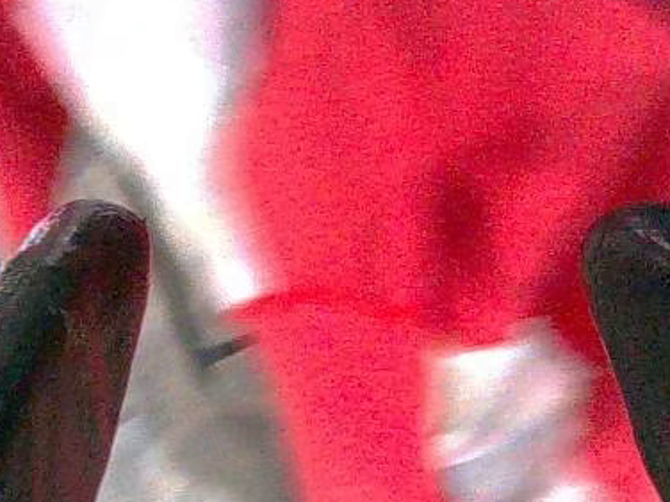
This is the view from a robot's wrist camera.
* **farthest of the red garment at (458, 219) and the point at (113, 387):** The red garment at (458, 219)
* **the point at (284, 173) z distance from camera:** 317 millimeters
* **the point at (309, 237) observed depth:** 334 millimeters
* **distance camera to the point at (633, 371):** 90 millimeters
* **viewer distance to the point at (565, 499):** 408 millimeters
